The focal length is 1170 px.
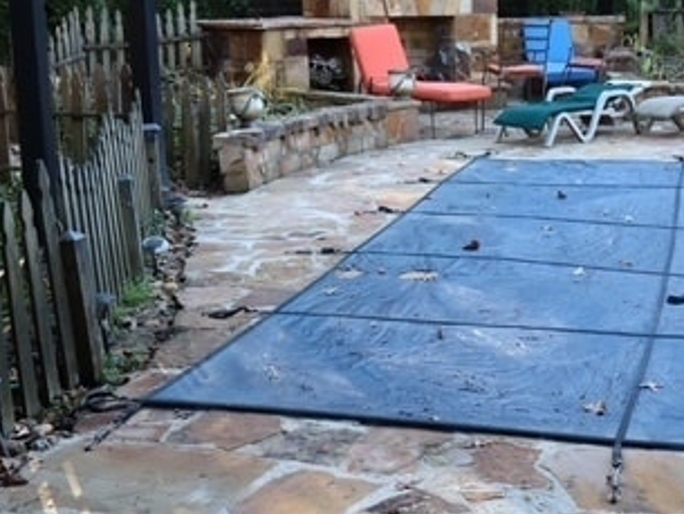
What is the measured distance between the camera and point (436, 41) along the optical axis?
11769 mm

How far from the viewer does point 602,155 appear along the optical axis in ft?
27.4

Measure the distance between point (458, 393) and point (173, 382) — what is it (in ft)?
3.17

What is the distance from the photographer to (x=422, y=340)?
438cm

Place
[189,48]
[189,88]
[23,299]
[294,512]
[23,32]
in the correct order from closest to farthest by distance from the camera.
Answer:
[294,512] → [23,299] → [23,32] → [189,88] → [189,48]

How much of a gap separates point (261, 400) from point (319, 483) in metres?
0.65

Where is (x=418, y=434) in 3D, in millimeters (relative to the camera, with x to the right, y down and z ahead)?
(232, 536, 3577)

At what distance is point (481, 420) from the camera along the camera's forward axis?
3.61 meters

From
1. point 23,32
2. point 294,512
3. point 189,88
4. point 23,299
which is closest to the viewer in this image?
point 294,512

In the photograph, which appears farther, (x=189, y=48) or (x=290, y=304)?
(x=189, y=48)

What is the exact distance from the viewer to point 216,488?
3265 millimetres

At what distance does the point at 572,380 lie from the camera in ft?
12.8

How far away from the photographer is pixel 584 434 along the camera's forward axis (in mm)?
3453

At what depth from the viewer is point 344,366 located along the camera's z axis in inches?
164

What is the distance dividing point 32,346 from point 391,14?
25.8ft

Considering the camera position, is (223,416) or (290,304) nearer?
(223,416)

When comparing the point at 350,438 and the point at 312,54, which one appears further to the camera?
the point at 312,54

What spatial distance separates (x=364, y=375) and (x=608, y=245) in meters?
2.10

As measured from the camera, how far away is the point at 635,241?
226 inches

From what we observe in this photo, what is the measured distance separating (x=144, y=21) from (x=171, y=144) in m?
1.53

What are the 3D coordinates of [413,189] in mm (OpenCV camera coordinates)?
(453, -424, 7394)

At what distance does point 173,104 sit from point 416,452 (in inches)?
192

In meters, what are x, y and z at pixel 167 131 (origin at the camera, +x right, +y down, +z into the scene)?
(-1.11, -0.81, 7.63)
